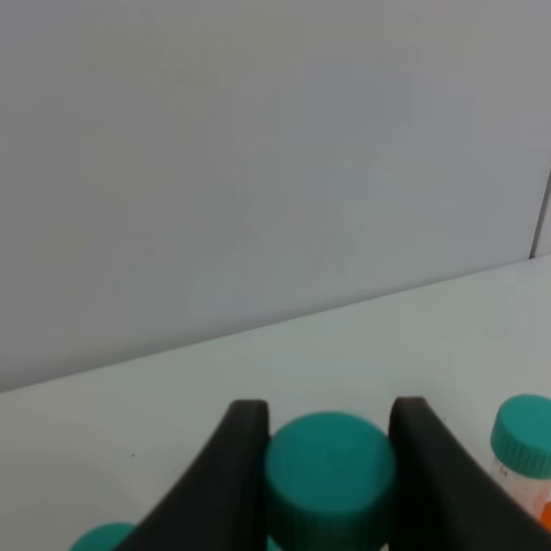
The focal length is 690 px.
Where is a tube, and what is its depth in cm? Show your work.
Location: (328, 488)
Endpoints: (265, 480), (395, 480)
Size in pixels = 395 - 265 = 130 px
True size ≈ 1.9 cm
Distance from the camera = focal length * true size / size in pixels = 690 * 1.9 / 130 = 10.1 cm
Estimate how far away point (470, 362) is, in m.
0.381
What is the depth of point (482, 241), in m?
0.446
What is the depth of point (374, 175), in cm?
38.0
